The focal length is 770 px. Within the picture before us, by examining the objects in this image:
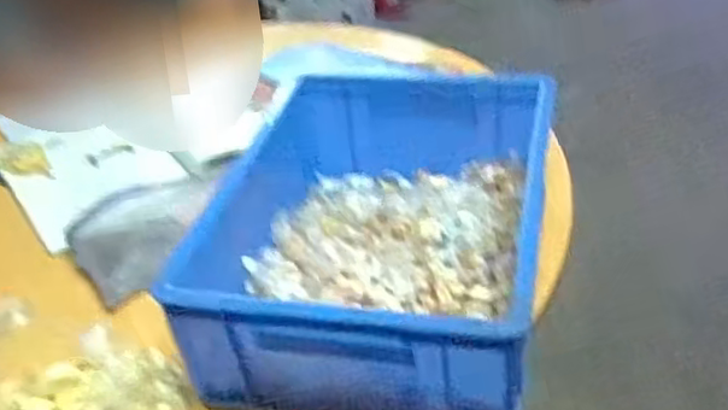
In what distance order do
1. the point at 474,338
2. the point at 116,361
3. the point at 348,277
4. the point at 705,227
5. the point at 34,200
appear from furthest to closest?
the point at 705,227 > the point at 34,200 > the point at 348,277 > the point at 116,361 > the point at 474,338

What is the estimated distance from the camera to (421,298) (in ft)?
2.167

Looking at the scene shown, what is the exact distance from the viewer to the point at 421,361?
523 millimetres

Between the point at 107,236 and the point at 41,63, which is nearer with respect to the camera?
the point at 107,236

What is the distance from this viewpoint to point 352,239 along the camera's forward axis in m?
0.716

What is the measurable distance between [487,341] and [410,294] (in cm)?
17.1

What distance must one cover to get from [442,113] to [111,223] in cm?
36.0

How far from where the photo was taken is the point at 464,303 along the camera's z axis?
2.096 ft

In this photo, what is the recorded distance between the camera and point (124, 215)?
2.652 ft

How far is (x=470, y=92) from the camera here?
0.778 meters

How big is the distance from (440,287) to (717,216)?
3.609ft

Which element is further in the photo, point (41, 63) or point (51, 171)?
point (41, 63)

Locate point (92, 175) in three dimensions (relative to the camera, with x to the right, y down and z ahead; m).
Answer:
(-0.317, -0.035, 0.910)

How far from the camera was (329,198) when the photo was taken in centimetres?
77.4

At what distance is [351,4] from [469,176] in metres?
1.948

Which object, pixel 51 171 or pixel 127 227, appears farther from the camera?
pixel 51 171

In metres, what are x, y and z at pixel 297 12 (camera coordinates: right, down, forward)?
(-0.217, -0.626, 2.507)

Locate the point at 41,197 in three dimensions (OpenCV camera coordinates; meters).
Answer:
(-0.361, -0.009, 0.876)

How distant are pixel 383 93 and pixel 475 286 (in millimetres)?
243

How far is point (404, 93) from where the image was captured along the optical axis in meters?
0.796

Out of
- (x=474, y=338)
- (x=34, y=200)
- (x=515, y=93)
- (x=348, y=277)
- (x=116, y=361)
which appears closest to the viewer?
(x=474, y=338)

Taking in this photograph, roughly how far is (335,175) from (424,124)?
11.2 centimetres

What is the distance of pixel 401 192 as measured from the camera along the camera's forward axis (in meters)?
0.804
